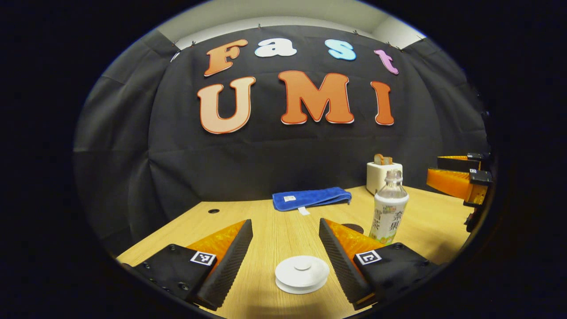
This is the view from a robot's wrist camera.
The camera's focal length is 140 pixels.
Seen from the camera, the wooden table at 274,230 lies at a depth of 41.2 cm.
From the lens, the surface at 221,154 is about 64.9 cm away.
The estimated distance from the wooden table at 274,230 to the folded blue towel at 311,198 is 25.8 cm.
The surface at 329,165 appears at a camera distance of 67.5 cm.
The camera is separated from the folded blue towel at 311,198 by 60.7 cm.
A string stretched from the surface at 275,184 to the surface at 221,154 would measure 31.8 cm.
